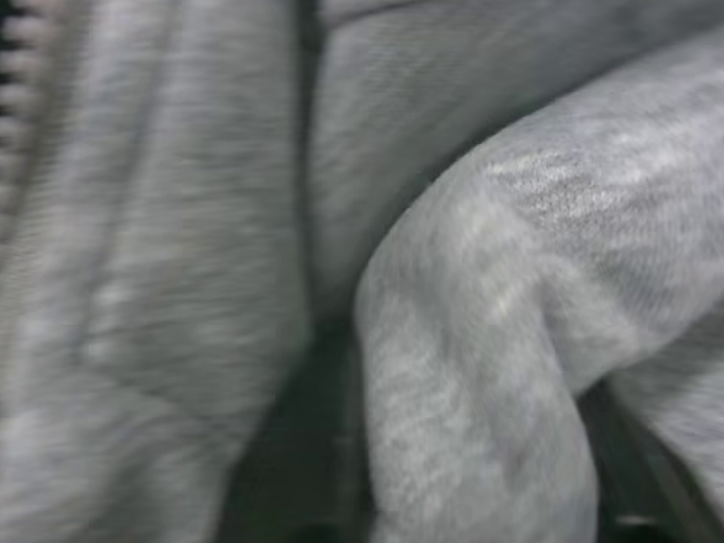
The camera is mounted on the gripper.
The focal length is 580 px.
what is distance of the spot at <178, 457> to the camera
Tell me briefly.
Answer:
6.8 cm from the camera.
Does the spot at <382, 350> lie beyond 3.4 cm of the camera? True or false?
Answer:
True.
Can you estimate how far the spot at <638, 131> is from the spot at <512, 252>? Tell me briefly.
Answer:
Around 2.2 cm, point to point.
Depth to the spot at <718, 398>, please. Tell me briefly.
Answer:
It's 8.5 cm away.
For this image, determine the depth of the spot at <512, 252>. Tell me briefly.
Answer:
Roughly 6.5 cm from the viewpoint.
Estimate the camera's range to the spot at <638, 131>. Tell me briefly.
Answer:
It's 6.9 cm away.
